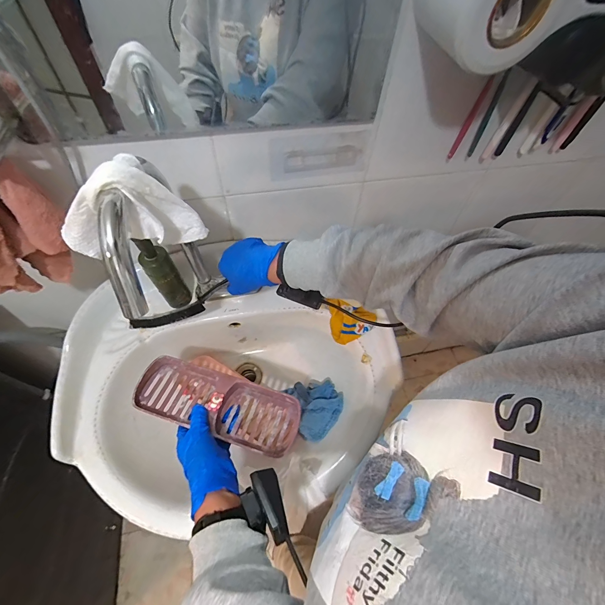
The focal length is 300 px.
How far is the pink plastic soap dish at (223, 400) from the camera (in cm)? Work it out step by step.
Opposite edges: (142, 374), (297, 431)
Actual span ~ 25.5 cm
Span in the image = sqrt((297 - 142)**2 + (431 - 374)**2) = 165 px
Depth = focal length * actual span / span in the image = 300 * 25.5 / 165 = 46.4 cm
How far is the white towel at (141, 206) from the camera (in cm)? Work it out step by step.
Opposite edges: (61, 230), (209, 230)
Actual span ~ 15.5 cm
Span in the image = 209 - 61 = 148 px
Depth = focal length * actual span / span in the image = 300 * 15.5 / 148 = 31.4 cm
